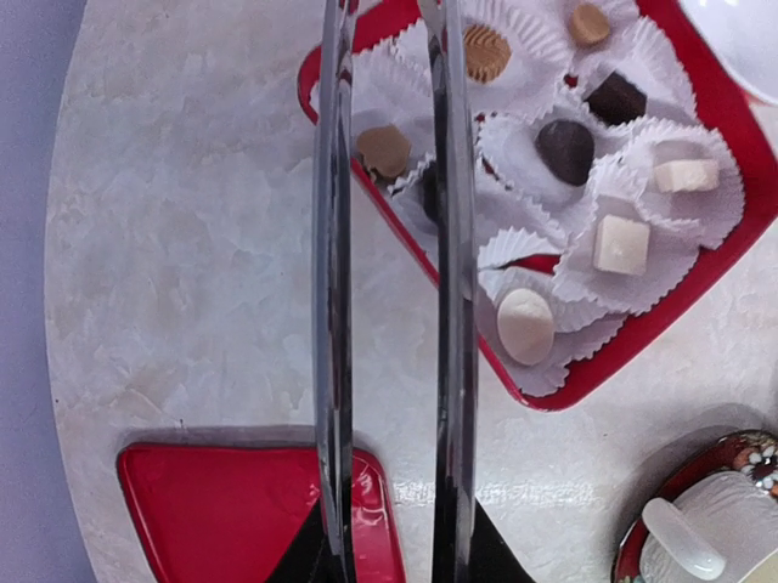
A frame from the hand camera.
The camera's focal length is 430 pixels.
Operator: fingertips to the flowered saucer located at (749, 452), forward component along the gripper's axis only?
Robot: 73 mm
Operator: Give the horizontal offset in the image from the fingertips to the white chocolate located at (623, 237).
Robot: right 116 mm
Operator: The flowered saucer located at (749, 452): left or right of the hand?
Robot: right
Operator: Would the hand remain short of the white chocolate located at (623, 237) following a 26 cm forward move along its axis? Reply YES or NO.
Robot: NO
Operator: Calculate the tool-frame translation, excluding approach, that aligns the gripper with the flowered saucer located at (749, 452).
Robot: right 244 mm; down 101 mm
